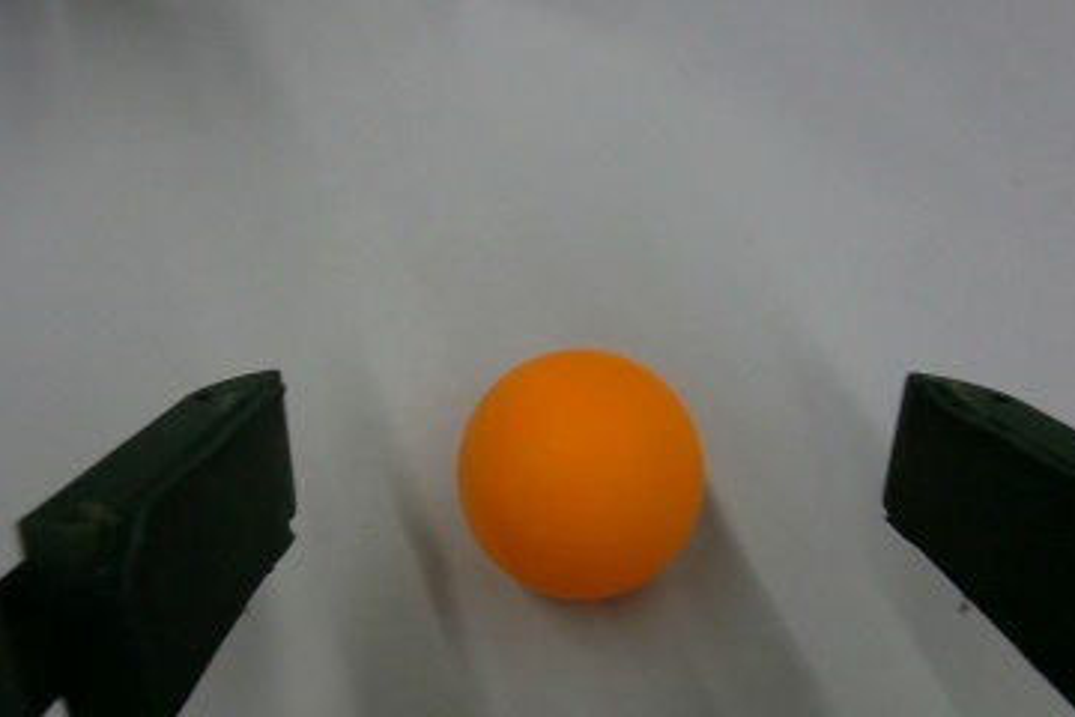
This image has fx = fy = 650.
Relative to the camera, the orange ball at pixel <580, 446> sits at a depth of 9 cm.
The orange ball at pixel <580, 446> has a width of 4 cm.
